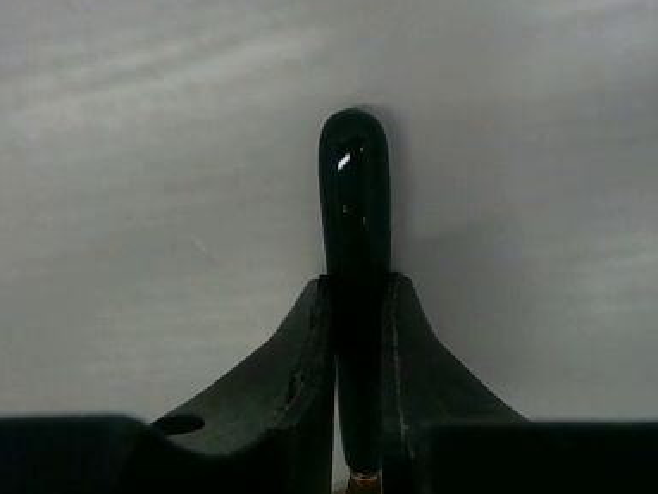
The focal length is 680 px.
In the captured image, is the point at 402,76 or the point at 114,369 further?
the point at 114,369

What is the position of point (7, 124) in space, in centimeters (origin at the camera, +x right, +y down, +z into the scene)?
(-7.0, -2.7, 15.3)

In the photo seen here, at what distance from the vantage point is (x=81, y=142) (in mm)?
151

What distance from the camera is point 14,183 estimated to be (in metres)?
0.157

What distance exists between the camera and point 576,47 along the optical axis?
0.129 m

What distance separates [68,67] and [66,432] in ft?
0.419

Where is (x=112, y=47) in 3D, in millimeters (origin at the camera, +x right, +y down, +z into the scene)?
(-45, -42, 144)

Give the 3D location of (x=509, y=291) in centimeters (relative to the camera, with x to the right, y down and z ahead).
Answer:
(3.9, 1.0, 14.7)

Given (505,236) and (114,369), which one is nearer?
(505,236)

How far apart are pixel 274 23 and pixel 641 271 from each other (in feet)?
0.304

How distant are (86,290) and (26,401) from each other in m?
0.035

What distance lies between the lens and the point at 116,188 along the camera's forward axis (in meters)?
0.154

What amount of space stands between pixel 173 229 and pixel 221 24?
0.151 ft

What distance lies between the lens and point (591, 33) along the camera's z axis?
0.127 metres

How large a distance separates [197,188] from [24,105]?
4.1cm

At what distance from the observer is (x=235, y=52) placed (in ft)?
0.459

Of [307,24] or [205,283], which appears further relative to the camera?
[205,283]

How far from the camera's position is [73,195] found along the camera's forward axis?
0.511 feet

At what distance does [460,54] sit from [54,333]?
0.114m

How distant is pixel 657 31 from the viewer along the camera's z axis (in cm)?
12.5

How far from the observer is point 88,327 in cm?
16.6
